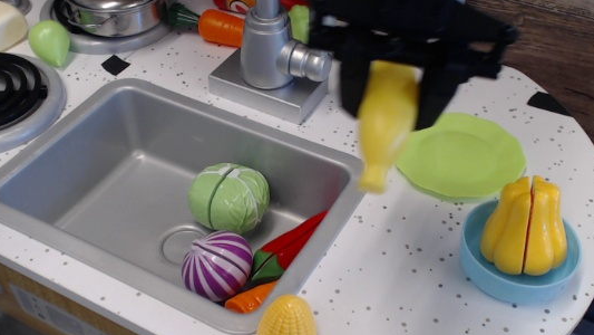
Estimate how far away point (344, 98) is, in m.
0.368
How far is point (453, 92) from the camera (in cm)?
35.0
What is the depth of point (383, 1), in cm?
33.8
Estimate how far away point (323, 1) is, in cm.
33.5
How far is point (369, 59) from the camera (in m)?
0.346
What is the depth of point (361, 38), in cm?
34.2
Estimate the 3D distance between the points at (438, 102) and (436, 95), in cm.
0.5
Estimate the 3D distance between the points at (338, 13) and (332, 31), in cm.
1.8
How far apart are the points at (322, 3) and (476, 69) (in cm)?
8.6
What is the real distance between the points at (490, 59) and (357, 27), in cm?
7.0
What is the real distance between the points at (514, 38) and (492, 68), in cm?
2.1
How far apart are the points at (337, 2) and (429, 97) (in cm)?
7.0
